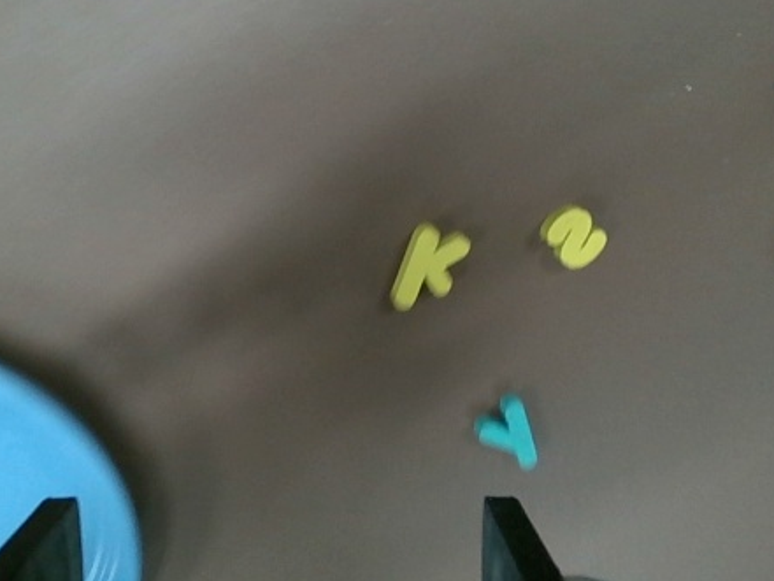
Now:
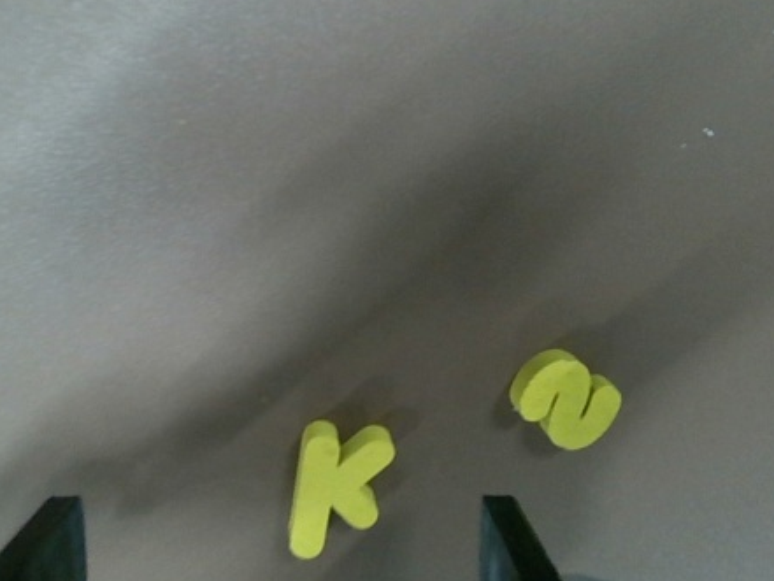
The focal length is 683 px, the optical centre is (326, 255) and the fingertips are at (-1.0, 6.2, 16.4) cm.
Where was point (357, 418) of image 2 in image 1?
[450, 225]
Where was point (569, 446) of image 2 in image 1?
[571, 267]
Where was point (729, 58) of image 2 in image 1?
[709, 44]
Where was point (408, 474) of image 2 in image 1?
[472, 268]
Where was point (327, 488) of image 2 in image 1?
[425, 265]
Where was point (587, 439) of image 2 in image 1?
[582, 263]
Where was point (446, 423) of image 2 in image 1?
[501, 240]
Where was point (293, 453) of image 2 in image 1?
[406, 239]
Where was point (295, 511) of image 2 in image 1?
[400, 277]
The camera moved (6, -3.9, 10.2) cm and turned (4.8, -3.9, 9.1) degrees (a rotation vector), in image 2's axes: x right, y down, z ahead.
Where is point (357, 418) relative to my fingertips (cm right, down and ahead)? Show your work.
In image 1: (450, 225)
Lens distortion: small
With the camera's turn undone = (450, 225) rotated by (-4.8, 3.9, -9.1) degrees = (496, 259)
Disparity in y = 259 - 418 = -159 px
Pixels from centre = 259 - 255 = 4 px
Depth = (focal length * move down - pixels from centre * move ahead) / disparity = (683 * (-3.9) - 4 * 10.2) / (-159) = (-2663.7 - 40.8) / (-159) = -2704.5 / (-159) = 17.0 cm
Right of the camera = (x - centre x) * depth / focal length = (357 - 326) * 17.0 / 683 = 0.8 cm
Down from the camera = (y - centre y) * depth / focal length = (418 - 255) * 17.0 / 683 = 4.1 cm
From the fingertips = (right, down, depth) - fingertips = (0.8, 4.1, 17.0) - (-1.0, 6.2, 16.4) = (1.8, -2.1, 0.6) cm
Between the fingers? no
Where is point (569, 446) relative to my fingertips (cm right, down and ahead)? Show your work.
In image 1: (571, 267)
Lens distortion: small
With the camera's turn undone = (571, 267) rotated by (-4.8, 3.9, -9.1) degrees = (629, 281)
Disparity in y = 281 - 446 = -165 px
Pixels from centre = 281 - 255 = 26 px
Depth = (focal length * move down - pixels from centre * move ahead) / disparity = (683 * (-3.9) - 26 * 10.2) / (-165) = (-2663.7 - 265.2) / (-165) = -2928.9 / (-165) = 17.8 cm
Right of the camera = (x - centre x) * depth / focal length = (569 - 326) * 17.8 / 683 = 6.3 cm
Down from the camera = (y - centre y) * depth / focal length = (446 - 255) * 17.8 / 683 = 5.0 cm
From the fingertips = (right, down, depth) - fingertips = (6.3, 5.0, 17.8) - (-1.0, 6.2, 16.4) = (7.3, -1.2, 1.4) cm
Between the fingers? no
